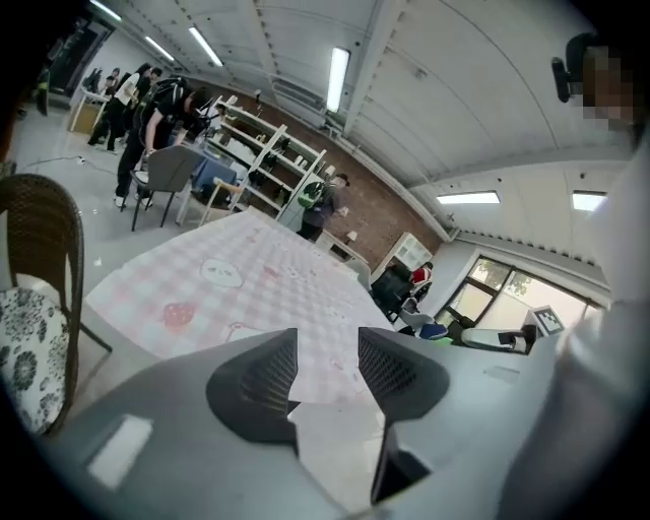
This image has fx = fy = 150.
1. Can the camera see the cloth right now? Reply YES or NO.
YES.
